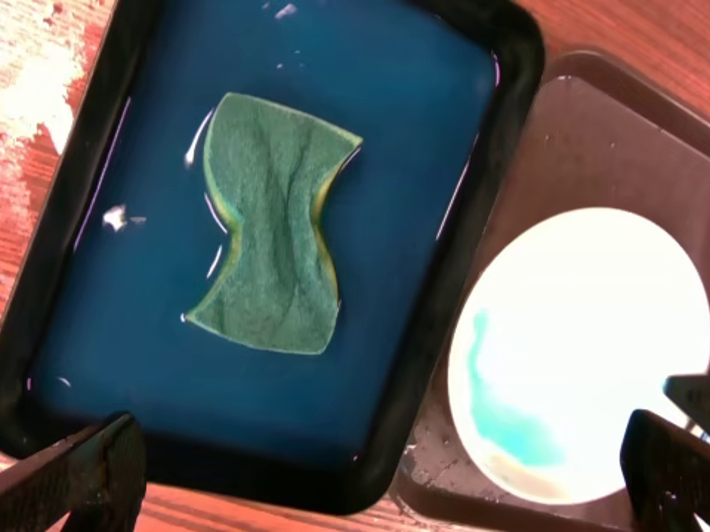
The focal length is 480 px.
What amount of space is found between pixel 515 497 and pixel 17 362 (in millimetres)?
296

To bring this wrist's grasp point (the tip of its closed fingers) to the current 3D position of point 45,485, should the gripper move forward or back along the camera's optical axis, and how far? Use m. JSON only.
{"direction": "back", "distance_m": 0.023}

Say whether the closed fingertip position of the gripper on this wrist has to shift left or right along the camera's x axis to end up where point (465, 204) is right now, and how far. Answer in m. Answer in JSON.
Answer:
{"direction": "right", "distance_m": 0.056}

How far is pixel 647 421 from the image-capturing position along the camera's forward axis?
0.084 metres

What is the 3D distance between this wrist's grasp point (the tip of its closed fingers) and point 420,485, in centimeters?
22.7

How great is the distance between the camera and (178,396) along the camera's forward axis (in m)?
0.252

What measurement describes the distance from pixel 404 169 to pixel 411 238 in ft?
0.127

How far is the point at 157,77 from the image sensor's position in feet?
0.760

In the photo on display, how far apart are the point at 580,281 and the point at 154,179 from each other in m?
0.254

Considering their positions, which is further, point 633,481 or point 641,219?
point 641,219

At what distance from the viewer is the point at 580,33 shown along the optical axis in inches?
11.26

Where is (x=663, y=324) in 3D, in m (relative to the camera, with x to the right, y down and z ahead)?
(0.212, 0.040, 0.316)

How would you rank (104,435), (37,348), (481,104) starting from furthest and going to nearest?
(481,104) > (37,348) > (104,435)

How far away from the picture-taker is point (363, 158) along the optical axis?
0.847 ft

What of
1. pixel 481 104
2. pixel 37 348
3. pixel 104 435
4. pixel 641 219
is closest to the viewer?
pixel 104 435

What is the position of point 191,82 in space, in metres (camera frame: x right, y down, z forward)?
(-0.078, -0.089, 0.235)

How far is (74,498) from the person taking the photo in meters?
0.079

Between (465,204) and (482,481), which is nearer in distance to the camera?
(465,204)

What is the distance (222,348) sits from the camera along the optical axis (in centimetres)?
25.4

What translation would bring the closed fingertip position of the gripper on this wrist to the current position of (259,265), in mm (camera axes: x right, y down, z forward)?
(-49, -34, 131)

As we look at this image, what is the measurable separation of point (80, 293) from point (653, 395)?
0.361 meters

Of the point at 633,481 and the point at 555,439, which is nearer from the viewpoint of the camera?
the point at 633,481

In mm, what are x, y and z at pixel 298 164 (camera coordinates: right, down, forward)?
(-26, -46, 223)

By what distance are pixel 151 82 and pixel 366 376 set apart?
0.186m

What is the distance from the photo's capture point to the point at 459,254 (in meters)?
0.254

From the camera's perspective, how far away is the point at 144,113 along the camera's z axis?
232 mm

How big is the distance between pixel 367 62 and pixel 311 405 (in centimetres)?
18.8
